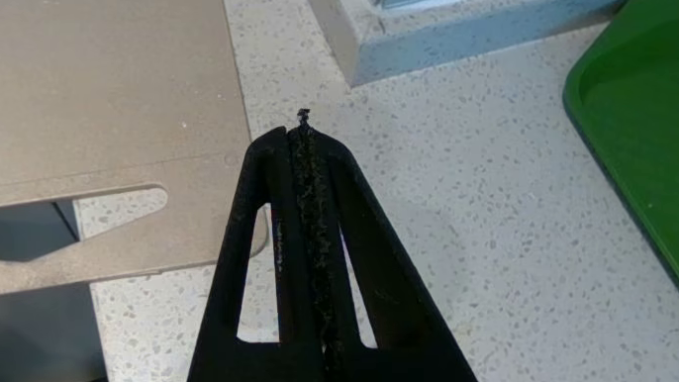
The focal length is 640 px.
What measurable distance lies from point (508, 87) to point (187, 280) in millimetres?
210

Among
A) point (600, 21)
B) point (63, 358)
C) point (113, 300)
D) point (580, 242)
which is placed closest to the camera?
point (113, 300)

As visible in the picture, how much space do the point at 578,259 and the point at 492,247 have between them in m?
0.042

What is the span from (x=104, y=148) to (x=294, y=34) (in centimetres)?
13.1

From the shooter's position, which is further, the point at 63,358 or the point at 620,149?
the point at 63,358

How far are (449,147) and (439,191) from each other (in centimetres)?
2.7

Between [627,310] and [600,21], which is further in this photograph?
[600,21]

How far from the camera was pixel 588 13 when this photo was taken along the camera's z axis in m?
0.392

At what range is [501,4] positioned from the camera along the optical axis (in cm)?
35.7

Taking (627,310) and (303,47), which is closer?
(627,310)

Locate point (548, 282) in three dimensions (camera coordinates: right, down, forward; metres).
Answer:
(0.100, 0.044, 0.330)

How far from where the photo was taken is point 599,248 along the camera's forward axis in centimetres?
34.3

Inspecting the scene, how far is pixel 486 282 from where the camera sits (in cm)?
32.6

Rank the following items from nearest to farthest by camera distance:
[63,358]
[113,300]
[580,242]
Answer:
[113,300]
[580,242]
[63,358]

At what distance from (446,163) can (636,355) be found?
0.125 metres

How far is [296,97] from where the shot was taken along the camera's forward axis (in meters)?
0.359

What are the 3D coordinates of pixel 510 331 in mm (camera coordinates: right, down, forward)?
(78, 66, 317)

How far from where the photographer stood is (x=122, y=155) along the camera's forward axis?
328 millimetres

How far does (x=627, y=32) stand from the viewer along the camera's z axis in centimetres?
37.8

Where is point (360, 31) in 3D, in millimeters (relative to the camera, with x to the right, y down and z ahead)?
(10, -82, 332)

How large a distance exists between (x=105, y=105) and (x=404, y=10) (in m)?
0.170

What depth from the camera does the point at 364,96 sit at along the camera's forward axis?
0.364m

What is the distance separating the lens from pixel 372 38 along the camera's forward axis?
0.335 meters
